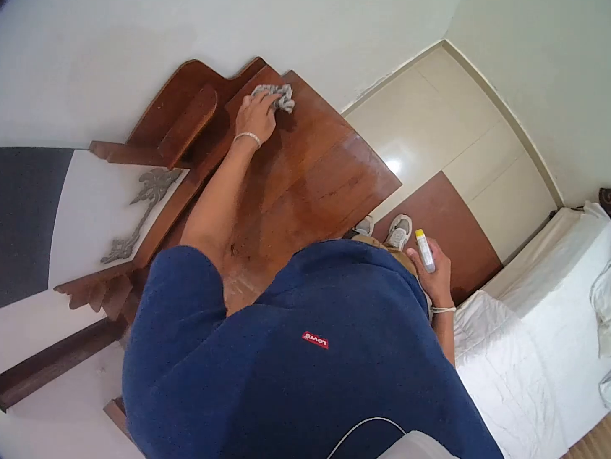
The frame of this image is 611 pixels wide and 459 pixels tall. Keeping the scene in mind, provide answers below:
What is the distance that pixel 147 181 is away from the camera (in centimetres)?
57.9

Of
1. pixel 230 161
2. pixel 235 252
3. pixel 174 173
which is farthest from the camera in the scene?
pixel 235 252

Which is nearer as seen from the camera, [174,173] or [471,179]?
[174,173]

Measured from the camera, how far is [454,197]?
122.0 cm

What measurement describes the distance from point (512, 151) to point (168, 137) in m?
1.571

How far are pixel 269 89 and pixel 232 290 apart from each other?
23.92 inches

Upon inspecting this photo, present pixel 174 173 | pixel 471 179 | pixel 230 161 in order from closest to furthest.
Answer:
pixel 230 161 < pixel 174 173 < pixel 471 179

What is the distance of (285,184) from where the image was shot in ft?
2.327

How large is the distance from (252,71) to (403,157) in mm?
1003

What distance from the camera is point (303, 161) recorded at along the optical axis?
691 mm

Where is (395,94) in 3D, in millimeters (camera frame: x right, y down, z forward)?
(461, -725, 1188)

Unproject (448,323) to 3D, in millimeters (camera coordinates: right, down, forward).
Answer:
(285, 190, 441)

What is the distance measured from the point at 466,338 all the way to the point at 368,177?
794 mm

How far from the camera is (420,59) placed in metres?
1.100

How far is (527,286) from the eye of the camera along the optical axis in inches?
29.98

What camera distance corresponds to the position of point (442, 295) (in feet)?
1.523

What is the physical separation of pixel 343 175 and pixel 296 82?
0.307m

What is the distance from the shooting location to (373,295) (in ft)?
1.075

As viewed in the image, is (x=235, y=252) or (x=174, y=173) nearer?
(x=174, y=173)

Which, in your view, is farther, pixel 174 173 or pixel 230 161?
pixel 174 173

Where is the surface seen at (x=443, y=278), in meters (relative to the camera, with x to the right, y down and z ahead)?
(0.284, 0.101, 0.476)

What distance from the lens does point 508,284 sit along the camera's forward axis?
34.13 inches

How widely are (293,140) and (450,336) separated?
620 mm
